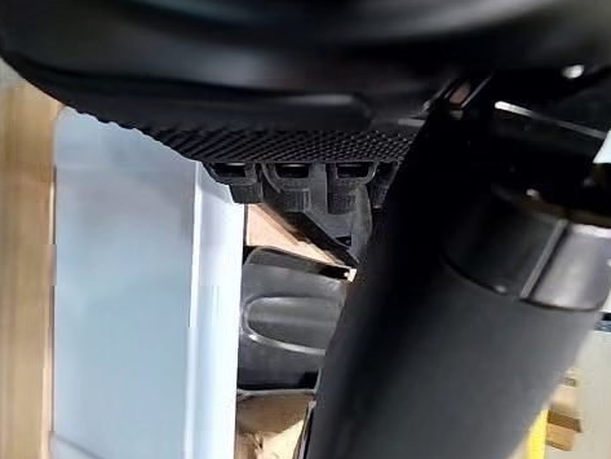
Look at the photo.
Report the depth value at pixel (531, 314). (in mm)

It's about 70mm away.

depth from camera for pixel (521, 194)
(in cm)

Depth: 6.3cm.

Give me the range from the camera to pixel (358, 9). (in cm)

5.2cm, roughly.

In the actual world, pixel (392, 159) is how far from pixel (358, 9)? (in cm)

Around 5.0cm.

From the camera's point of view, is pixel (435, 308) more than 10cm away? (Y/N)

N

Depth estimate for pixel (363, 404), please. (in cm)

Its depth is about 9.1cm.

